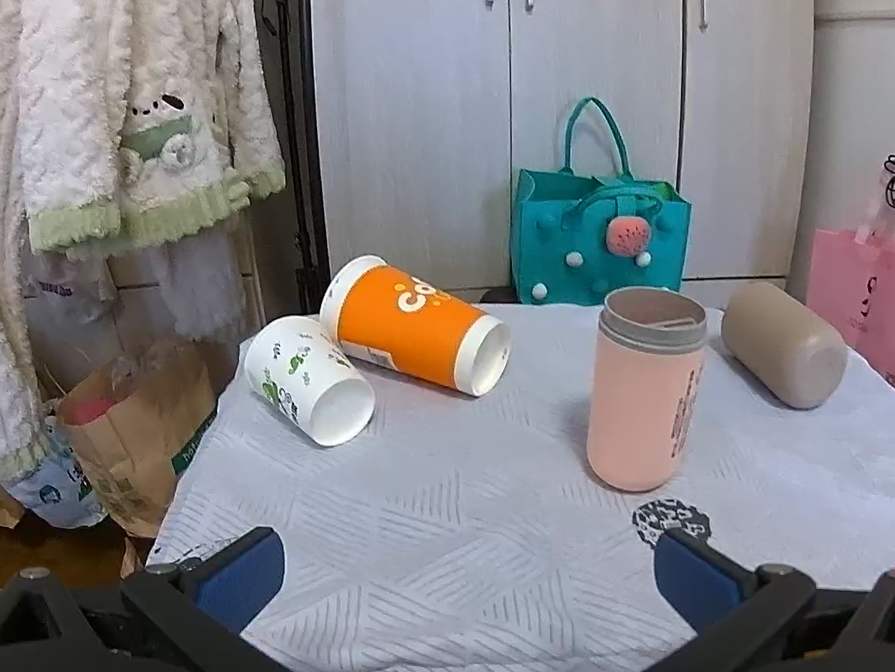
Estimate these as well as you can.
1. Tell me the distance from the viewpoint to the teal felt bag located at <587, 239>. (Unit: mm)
The distance from the camera to the teal felt bag located at <587, 239> is 912 mm.
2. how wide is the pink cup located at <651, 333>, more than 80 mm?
No
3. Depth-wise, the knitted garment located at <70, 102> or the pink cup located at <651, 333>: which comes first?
In this photo, of the knitted garment located at <70, 102> and the pink cup located at <651, 333>, the one closer to the camera is the pink cup.
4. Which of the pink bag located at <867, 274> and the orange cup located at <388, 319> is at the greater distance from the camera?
Of the pink bag located at <867, 274> and the orange cup located at <388, 319>, the one farther from the camera is the pink bag.
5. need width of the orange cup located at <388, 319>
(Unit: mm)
The orange cup located at <388, 319> is roughly 69 mm across.
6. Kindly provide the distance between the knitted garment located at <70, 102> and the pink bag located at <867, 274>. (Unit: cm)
Between the knitted garment located at <70, 102> and the pink bag located at <867, 274>, the distance is 127.4 cm.
